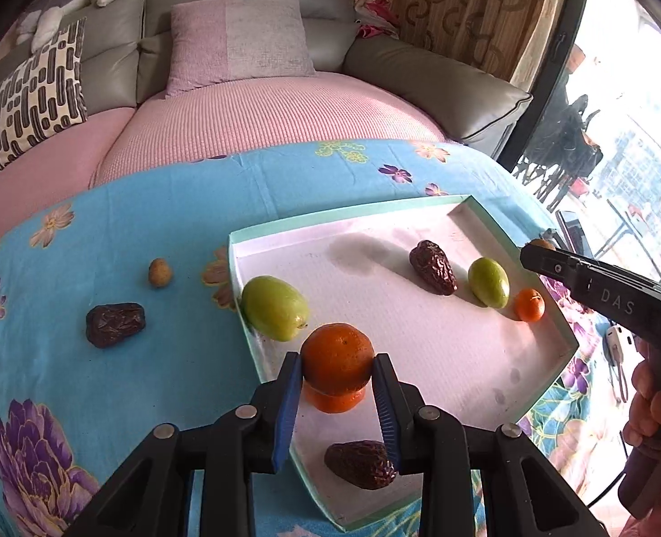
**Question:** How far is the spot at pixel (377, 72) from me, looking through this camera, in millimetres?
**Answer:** Looks like 682 mm.

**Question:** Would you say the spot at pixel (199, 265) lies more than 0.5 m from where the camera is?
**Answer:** nope

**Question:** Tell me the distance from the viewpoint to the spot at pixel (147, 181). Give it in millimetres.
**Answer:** It's roughly 286 mm from the lens.

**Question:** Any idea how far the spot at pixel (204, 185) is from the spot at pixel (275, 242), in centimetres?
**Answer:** Looks like 13.6 cm.

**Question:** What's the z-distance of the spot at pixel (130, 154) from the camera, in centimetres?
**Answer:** It's about 34.5 cm away.

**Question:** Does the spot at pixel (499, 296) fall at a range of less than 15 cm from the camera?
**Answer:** nope

